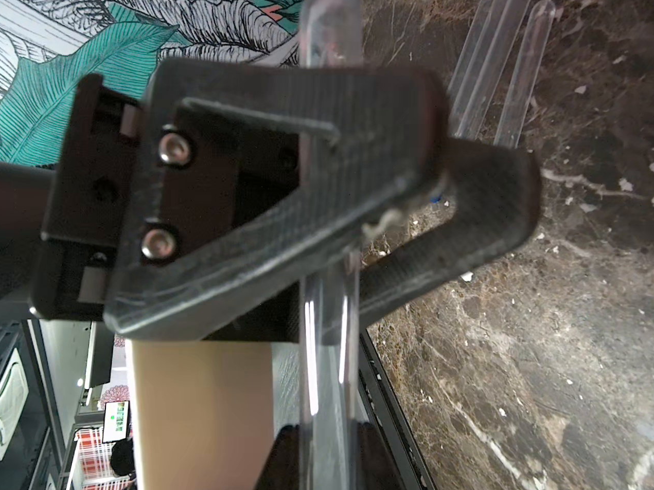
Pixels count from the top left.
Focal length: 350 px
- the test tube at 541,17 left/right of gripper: right
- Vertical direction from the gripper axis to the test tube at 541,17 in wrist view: up
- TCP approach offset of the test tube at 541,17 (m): 0.20
